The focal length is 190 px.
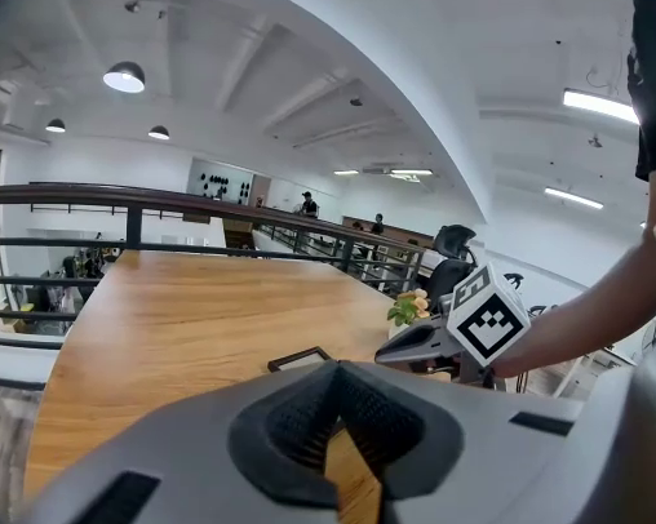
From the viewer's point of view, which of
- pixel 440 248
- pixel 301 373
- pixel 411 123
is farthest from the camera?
pixel 411 123

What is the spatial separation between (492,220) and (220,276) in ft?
18.791

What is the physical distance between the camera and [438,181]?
178.46 inches

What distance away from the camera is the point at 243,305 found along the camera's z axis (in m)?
0.466

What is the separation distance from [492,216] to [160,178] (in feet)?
27.715

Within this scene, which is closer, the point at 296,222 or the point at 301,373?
the point at 301,373

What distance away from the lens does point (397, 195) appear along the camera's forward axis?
5242 millimetres

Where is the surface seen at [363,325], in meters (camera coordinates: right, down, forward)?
(0.100, 0.181, 0.528)

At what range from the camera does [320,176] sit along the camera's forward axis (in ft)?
17.810

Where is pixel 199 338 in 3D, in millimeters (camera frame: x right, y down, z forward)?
(-236, 139, 307)

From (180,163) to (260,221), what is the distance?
525.1 centimetres

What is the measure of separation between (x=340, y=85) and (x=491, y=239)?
4.739 metres

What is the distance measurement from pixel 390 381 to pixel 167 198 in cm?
97.2

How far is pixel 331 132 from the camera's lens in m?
4.065

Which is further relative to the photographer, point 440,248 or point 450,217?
point 450,217

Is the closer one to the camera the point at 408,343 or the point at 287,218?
the point at 408,343

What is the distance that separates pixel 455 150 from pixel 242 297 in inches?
108.73

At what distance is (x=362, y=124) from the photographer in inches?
136.29

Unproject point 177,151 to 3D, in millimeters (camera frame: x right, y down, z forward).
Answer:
(-3867, -2854, 3930)

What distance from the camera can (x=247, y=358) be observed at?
0.303m

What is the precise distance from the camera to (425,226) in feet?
15.814

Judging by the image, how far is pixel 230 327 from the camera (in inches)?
14.56

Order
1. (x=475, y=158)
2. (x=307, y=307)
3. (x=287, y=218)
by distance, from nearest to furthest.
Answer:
(x=307, y=307)
(x=287, y=218)
(x=475, y=158)
